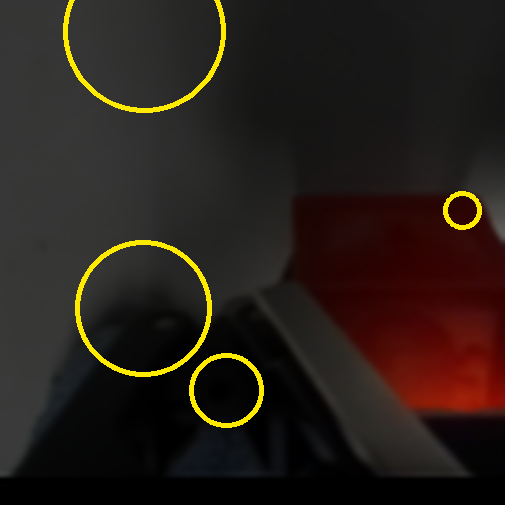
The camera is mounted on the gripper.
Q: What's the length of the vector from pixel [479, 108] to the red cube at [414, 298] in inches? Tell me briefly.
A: distance from pixel [479, 108] to the red cube at [414, 298] is roughly 3.3 inches
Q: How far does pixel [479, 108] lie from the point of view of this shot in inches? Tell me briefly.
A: Looking through the camera, pixel [479, 108] is about 6.8 inches away.
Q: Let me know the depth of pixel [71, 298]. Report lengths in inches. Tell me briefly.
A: The estimated depth of pixel [71, 298] from the camera is 8.5 inches.
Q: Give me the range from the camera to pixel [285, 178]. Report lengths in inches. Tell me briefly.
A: In this image, the depth of pixel [285, 178] is roughly 7.4 inches.
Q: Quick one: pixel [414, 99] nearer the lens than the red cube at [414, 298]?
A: nope
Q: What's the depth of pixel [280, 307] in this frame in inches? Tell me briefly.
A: Pixel [280, 307] is at a depth of 4.1 inches.
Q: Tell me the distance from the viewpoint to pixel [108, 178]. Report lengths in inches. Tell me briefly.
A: From the viewpoint of this photo, pixel [108, 178] is 7.6 inches away.
